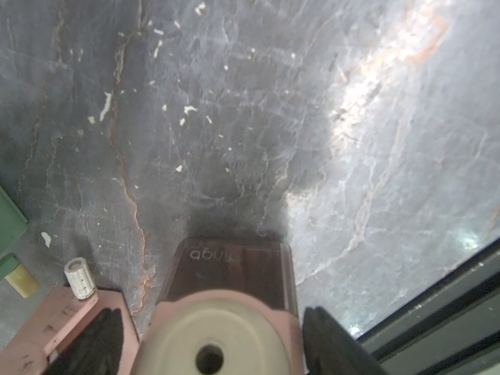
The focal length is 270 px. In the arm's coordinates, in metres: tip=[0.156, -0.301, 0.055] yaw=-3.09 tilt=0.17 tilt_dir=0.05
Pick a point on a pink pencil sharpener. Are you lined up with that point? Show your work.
Pink pencil sharpener: at (216, 357)
Going straight down, the gripper lands at: (210, 318)
Gap right in the image: about 0.004 m
Gap up in the image: about 0.001 m
Image right, in the arm's axes = (cos(yaw), sin(yaw)) = (cos(-3.09), sin(-3.09)) = (-0.999, -0.052)
Image up, in the arm's axes = (-sin(yaw), cos(yaw)) = (0.052, -0.999)
Move = gap right * image right + gap up * image up = 0.004 * (-0.999, -0.052) + 0.001 * (0.052, -0.999) = (-0.004, -0.001) m
New position = tip + move = (0.156, -0.301) + (-0.004, -0.001) = (0.152, -0.302) m
Length of the move = sqrt((-0.004)^2 + (-0.001)^2) = 0.004 m
Lined up (within 0.02 m)? 0.004 < 0.02, so yes
